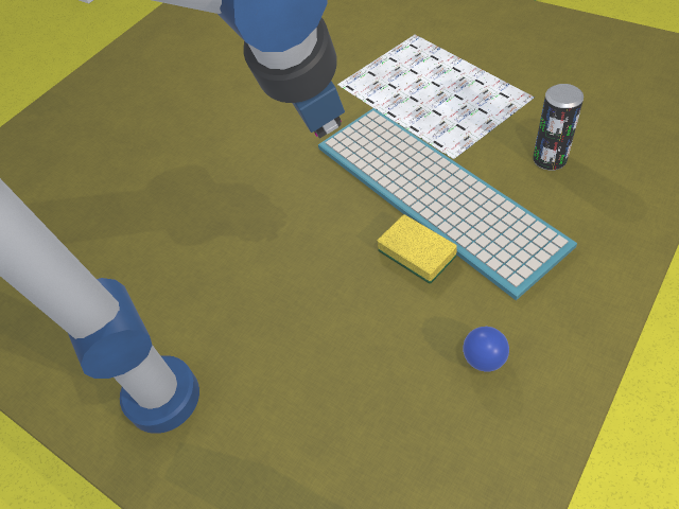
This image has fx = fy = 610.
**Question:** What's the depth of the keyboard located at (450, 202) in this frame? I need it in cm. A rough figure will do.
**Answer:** About 94 centimeters.

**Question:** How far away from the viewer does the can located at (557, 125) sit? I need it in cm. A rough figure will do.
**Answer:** About 89 centimeters.

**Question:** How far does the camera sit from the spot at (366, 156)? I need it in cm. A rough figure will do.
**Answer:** About 101 centimeters.

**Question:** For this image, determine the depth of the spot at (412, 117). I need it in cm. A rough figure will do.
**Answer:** About 108 centimeters.

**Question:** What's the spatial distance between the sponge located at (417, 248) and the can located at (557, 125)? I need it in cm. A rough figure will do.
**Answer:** About 28 centimeters.

